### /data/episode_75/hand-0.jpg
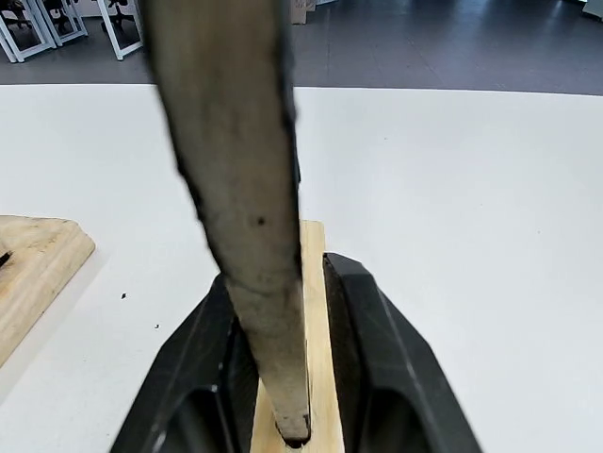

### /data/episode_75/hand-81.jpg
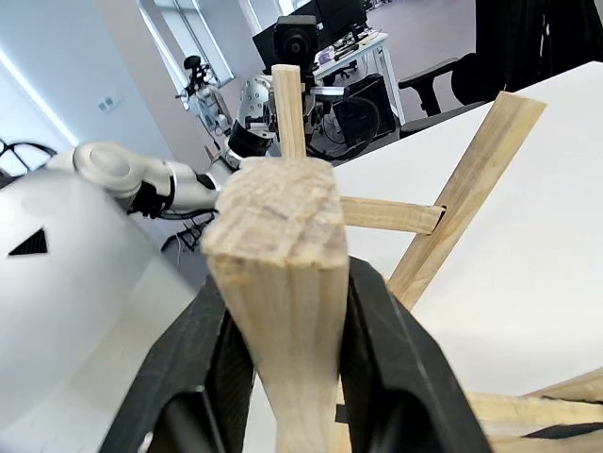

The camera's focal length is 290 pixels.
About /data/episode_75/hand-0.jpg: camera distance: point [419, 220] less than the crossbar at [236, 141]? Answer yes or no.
no
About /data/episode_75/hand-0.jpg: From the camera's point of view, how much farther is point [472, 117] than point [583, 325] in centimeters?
The extra depth of point [472, 117] over point [583, 325] is 16.7 cm.
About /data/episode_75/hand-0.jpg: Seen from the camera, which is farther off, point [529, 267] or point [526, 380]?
Of the pair point [529, 267] and point [526, 380], the one farther out is point [529, 267].
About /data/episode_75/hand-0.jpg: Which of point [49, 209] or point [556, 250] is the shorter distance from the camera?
When point [49, 209] and point [556, 250] are compared by distance to the camera, the closer is point [556, 250].
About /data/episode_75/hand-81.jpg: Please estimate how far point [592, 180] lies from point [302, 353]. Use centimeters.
The actual distance between point [592, 180] and point [302, 353] is close to 45.3 cm.
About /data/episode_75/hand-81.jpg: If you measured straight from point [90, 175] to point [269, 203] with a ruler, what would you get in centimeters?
The distance of point [90, 175] from point [269, 203] is about 36.2 cm.
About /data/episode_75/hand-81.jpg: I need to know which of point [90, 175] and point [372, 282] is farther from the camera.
From the camera's viewpoint, the farther of point [90, 175] and point [372, 282] is point [90, 175].
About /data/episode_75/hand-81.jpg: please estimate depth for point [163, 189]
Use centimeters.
The camera sees point [163, 189] at a depth of 41.9 cm.
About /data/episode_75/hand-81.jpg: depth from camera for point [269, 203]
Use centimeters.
The z-distance from the camera to point [269, 203] is 6.7 cm.
